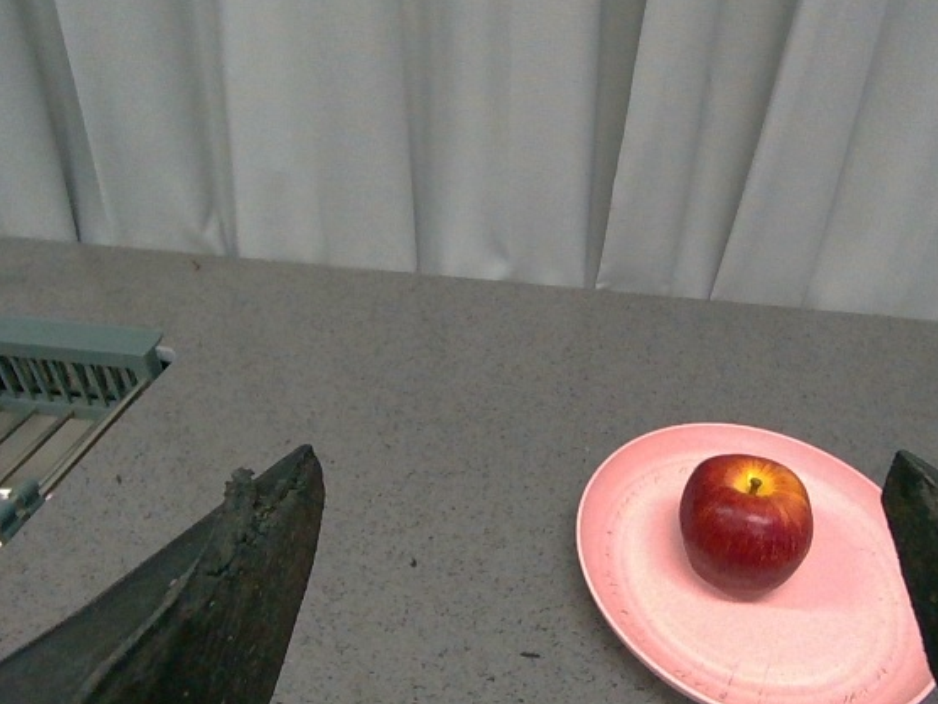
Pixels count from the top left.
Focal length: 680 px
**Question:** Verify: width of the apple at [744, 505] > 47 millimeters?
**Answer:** Yes

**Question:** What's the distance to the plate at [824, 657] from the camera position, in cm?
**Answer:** 38

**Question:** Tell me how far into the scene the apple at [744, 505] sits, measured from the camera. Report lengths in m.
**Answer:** 0.38

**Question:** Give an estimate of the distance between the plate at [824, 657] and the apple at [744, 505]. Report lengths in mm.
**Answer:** 97

